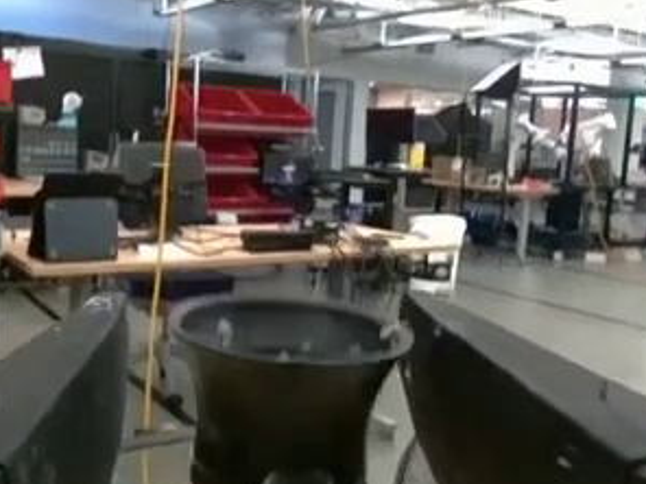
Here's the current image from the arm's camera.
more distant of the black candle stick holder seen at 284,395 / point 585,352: point 585,352
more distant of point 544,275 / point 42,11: point 544,275
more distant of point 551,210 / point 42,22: point 551,210
